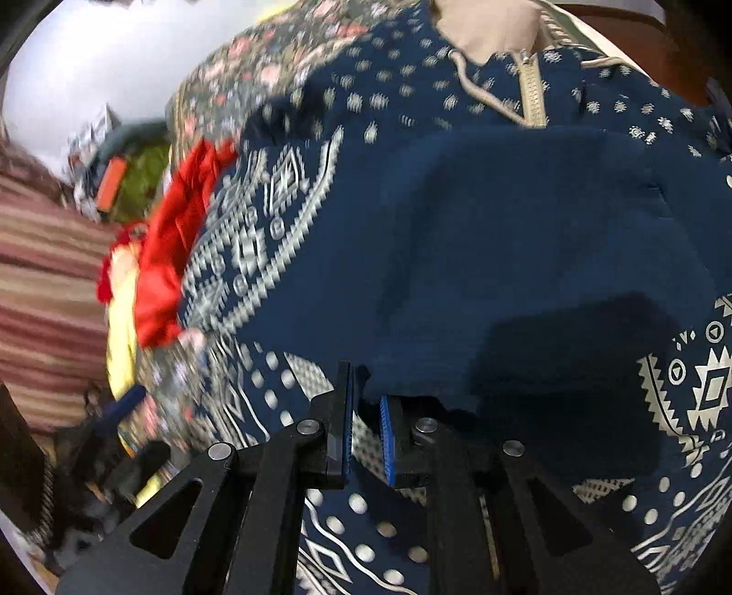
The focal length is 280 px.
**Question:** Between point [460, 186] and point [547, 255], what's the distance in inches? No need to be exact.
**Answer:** 2

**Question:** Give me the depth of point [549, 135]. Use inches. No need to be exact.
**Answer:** 3

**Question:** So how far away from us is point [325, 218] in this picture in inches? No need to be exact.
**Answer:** 6

